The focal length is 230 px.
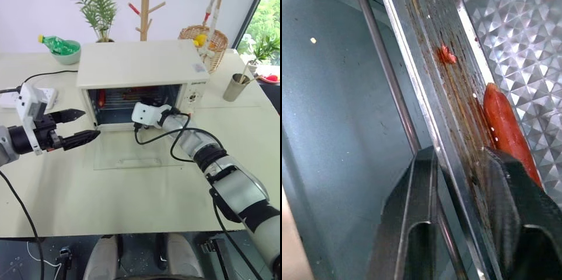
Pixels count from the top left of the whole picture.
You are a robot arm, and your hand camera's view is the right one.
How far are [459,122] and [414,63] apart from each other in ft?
0.121

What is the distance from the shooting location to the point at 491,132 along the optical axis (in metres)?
0.169

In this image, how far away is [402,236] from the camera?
0.058 m

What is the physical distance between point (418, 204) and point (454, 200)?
0.022 m

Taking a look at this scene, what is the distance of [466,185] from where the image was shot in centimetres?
8.9

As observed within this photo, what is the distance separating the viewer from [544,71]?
0.745ft

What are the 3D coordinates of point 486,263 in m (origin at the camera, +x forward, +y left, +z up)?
(0.082, -0.023, -0.045)

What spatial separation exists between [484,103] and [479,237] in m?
0.124

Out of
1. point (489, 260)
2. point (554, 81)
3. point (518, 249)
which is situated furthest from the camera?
point (554, 81)

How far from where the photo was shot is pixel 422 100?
0.088 meters

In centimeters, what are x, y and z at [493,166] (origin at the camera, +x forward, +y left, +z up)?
(8.2, -2.5, -0.9)

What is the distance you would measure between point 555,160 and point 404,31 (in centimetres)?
20.6

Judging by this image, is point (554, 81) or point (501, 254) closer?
point (501, 254)

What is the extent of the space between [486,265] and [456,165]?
0.122 feet

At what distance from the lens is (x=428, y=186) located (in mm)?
71

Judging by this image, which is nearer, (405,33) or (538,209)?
(538,209)

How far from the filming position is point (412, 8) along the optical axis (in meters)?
0.110

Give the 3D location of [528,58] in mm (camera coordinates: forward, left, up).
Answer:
(233, -108, 84)

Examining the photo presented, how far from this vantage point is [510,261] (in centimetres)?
6.4

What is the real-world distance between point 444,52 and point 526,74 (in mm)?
138

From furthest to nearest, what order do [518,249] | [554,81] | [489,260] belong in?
[554,81] > [489,260] > [518,249]

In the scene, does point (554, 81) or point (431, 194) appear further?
point (554, 81)

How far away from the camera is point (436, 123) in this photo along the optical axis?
8.6 cm
